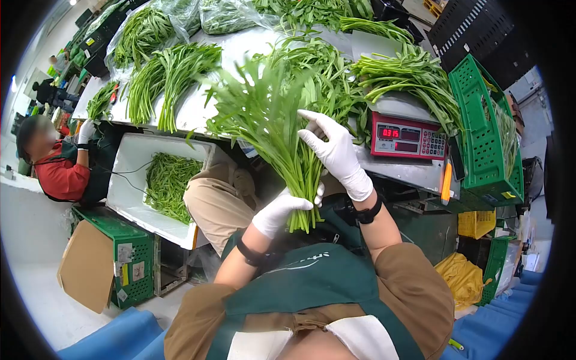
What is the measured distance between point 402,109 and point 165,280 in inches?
56.95

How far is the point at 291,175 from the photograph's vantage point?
348 millimetres

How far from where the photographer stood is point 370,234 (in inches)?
13.51

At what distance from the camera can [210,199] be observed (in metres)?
0.514

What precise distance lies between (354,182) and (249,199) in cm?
63.7

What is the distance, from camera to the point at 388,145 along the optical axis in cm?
42.0

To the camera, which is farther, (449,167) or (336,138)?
(449,167)

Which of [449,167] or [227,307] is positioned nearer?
[227,307]

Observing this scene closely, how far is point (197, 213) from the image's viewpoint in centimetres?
51.2

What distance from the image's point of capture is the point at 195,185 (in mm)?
517

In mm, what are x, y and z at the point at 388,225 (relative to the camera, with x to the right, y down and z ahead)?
(232, 101, 328)

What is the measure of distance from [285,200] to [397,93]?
1.323ft

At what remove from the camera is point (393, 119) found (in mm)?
391

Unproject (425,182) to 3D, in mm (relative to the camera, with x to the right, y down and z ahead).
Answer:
(459, 16, 441)

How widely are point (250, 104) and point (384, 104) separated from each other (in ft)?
1.090

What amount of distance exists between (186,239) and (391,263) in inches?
26.64

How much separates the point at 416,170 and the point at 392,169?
101 mm

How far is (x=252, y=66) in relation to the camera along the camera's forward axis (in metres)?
0.267

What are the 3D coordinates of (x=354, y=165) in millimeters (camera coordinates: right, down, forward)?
(133, -21, 305)

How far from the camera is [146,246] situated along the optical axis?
72.4 centimetres
